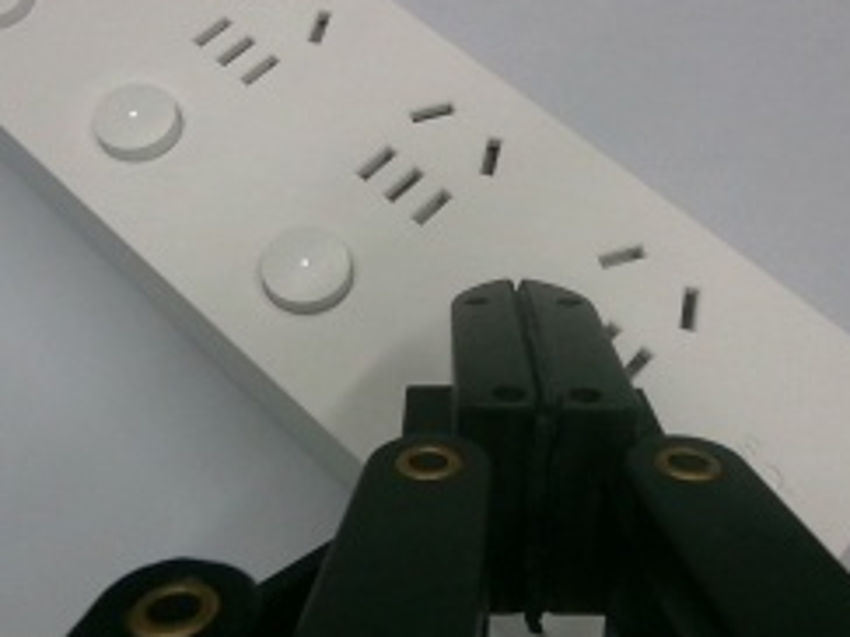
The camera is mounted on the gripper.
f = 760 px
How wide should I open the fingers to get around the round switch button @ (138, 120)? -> ~1.5 centimetres
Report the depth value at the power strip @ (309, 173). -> ~13.0 centimetres
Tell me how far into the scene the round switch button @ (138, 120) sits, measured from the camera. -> ~13.0 centimetres
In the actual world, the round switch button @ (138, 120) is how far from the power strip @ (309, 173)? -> ~3.1 centimetres
